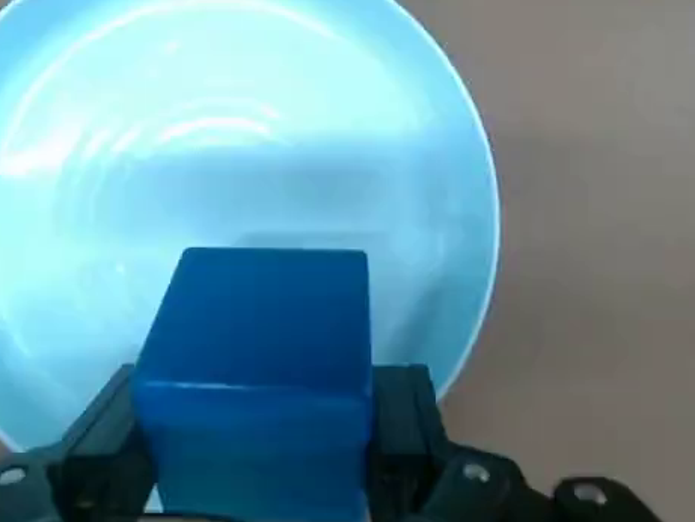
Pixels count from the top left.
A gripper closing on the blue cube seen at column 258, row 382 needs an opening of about 1.8 inches.
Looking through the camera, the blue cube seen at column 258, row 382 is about 4.3 inches away.
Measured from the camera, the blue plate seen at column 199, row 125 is 7.8 inches away.
